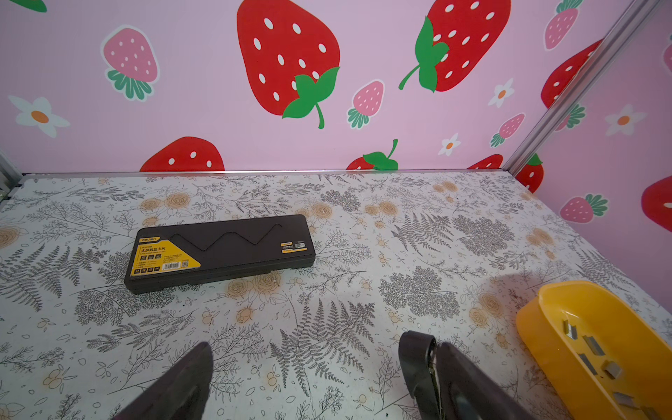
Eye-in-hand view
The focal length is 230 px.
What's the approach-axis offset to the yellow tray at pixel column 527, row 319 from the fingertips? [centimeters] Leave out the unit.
18.2
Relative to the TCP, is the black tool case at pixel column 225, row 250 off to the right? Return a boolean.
false
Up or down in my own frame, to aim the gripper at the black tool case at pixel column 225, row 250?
down
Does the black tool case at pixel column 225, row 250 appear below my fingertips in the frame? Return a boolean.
false
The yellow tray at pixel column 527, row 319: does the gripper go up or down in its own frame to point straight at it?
down
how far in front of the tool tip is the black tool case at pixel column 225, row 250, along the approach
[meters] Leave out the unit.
0.228
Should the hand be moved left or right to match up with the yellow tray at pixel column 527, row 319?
right
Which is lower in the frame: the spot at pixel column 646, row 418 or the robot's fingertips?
the spot at pixel column 646, row 418
